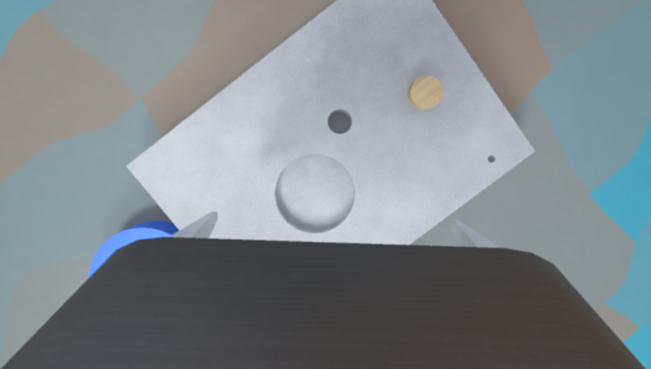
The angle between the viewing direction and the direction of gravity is 6 deg.
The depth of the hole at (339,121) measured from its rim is 13 mm.
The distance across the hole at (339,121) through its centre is 13 mm.
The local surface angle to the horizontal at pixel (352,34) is 0 deg.
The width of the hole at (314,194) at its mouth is 43 mm.
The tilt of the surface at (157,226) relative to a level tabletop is 89 deg.
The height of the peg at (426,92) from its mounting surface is 7 mm.
